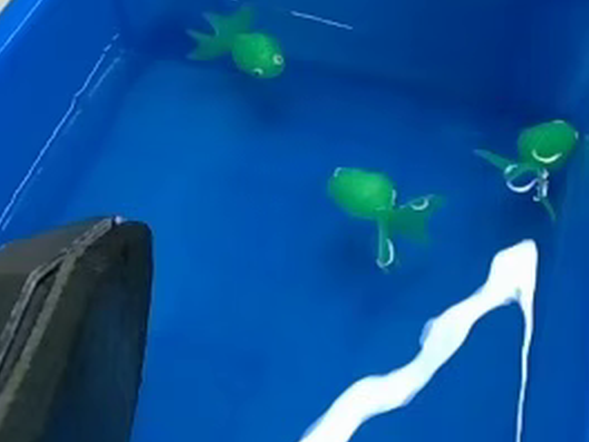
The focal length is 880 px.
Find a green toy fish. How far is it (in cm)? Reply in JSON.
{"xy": [543, 146], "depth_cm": 29.6}
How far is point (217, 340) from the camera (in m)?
0.249
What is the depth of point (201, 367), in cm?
24.3
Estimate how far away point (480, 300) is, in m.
0.264
